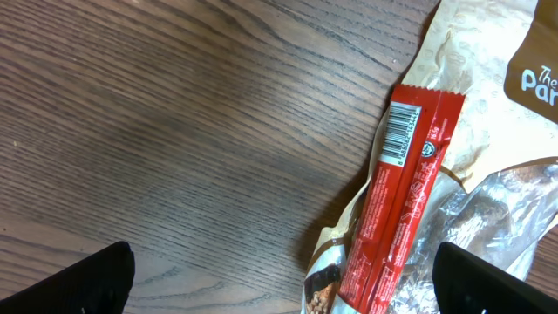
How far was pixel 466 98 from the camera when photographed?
5.45 inches

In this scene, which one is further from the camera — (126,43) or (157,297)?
(157,297)

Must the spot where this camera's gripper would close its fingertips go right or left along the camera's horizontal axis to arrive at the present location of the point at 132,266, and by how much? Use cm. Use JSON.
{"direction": "left", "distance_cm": 4.8}

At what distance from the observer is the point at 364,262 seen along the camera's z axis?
0.513 feet

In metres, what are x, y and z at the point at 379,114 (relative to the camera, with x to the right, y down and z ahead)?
(0.057, -0.025, 0.161)

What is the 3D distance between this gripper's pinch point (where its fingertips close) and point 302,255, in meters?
0.092

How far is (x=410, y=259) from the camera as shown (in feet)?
0.307

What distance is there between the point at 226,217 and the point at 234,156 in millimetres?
39

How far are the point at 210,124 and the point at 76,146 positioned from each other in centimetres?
7.6

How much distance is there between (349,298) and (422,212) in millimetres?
64

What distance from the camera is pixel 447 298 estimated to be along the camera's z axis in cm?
7.8

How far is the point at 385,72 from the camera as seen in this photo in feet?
0.509

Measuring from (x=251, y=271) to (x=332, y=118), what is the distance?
109 millimetres

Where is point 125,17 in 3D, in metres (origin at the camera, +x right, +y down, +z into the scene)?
(-0.078, -0.071, 0.141)

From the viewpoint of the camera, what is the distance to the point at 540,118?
0.455ft

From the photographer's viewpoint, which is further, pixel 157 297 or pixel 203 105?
pixel 157 297

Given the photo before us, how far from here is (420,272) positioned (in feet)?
0.287

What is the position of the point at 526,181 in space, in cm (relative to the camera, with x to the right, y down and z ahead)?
(13.3, 1.3, 15.1)

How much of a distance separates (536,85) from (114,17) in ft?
0.702

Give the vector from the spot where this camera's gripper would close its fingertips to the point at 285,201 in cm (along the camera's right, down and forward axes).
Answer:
(0.4, -0.7, 7.6)

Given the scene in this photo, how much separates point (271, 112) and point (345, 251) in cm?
9.4

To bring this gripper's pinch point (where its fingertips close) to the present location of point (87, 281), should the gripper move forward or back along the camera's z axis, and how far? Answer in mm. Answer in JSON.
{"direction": "back", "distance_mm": 27}

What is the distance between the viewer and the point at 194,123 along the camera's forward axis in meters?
0.156

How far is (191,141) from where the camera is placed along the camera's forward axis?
15.9cm
